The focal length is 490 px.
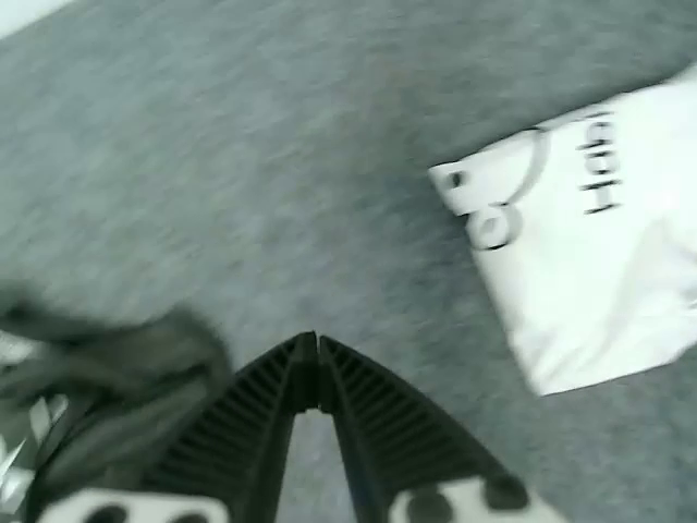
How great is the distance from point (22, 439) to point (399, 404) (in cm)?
25.5

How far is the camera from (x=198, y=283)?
311mm

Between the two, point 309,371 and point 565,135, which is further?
point 565,135

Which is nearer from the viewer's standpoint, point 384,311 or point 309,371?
point 309,371

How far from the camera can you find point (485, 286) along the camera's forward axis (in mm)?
297

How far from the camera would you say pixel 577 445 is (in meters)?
0.282

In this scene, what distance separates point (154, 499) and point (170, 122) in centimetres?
29.7

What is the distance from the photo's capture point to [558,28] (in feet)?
1.035

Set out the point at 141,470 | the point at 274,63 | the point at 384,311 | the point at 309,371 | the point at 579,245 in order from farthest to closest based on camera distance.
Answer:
1. the point at 274,63
2. the point at 384,311
3. the point at 579,245
4. the point at 309,371
5. the point at 141,470

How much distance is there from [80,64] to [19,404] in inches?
8.83

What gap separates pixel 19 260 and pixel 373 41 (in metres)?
0.272

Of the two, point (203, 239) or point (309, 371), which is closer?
point (309, 371)

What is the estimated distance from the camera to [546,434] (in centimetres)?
28.4

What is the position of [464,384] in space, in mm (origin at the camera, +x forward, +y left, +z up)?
(290, -69, -72)

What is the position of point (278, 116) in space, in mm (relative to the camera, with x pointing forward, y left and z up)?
(322, 45, 96)

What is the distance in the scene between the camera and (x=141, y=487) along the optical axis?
0.078 metres

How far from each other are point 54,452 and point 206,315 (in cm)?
10.7

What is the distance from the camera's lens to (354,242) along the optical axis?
1.005ft

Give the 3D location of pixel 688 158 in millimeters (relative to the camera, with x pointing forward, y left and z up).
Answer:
(273, -190, 58)

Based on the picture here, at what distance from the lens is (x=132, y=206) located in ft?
1.053

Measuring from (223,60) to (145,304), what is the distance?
6.65 inches

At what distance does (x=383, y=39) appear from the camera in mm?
324

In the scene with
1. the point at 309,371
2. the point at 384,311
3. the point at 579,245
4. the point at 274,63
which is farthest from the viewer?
the point at 274,63
